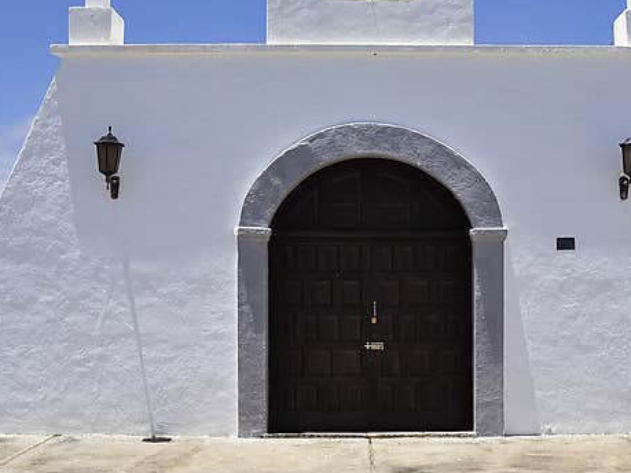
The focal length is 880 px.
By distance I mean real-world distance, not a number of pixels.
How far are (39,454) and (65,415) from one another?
807 mm

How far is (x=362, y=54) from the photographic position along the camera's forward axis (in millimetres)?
8116

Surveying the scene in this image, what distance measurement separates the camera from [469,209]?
312 inches

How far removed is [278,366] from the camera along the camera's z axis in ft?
26.6

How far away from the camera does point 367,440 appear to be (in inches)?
304

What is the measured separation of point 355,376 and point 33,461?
2796 mm

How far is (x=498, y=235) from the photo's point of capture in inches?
310

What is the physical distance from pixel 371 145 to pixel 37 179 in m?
3.10

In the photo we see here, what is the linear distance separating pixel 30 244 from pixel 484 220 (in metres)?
4.16

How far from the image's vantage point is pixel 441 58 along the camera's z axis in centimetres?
811

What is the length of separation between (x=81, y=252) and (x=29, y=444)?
1.72 m

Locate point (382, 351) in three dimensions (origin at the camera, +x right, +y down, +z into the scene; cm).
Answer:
(62, 104, 802)

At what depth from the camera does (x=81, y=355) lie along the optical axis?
8.05 meters

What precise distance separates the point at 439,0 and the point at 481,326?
312cm

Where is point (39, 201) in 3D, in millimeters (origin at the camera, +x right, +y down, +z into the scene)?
(-2543, -329, 8210)

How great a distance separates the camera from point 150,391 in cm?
799

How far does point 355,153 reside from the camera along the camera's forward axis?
7984mm

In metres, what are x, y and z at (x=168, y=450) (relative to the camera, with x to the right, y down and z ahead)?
(-1.22, 1.78, 7.45)
